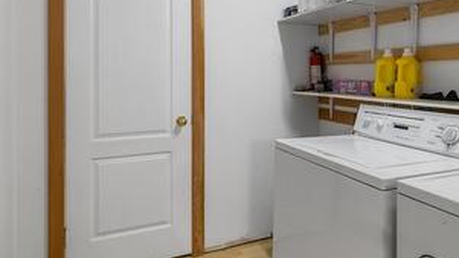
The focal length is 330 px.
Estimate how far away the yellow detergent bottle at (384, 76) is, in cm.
193.6
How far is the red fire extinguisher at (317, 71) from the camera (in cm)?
259.8
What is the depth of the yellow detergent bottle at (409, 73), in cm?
181.7
